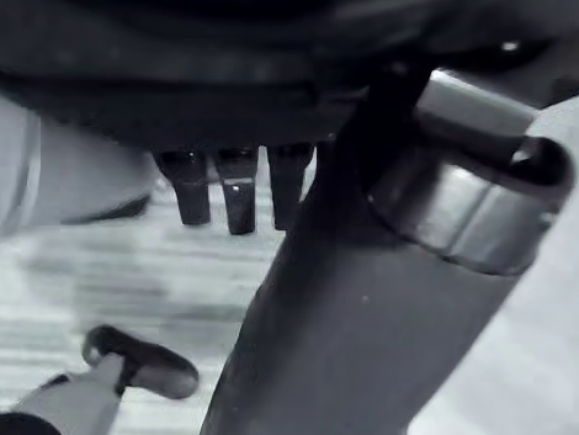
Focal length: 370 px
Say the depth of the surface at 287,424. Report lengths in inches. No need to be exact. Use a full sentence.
From the viewpoint of this photo, the surface at 287,424 is 4in away.

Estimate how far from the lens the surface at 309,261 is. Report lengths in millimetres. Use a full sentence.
The surface at 309,261 has a depth from the camera of 67mm.

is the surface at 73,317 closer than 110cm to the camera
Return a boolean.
true

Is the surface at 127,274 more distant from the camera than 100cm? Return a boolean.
false

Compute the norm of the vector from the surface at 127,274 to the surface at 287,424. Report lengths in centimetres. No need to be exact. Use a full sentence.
In the real scene, the surface at 127,274 and the surface at 287,424 are separated by 59cm, point to point.

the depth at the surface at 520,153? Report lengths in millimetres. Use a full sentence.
The depth of the surface at 520,153 is 54mm.

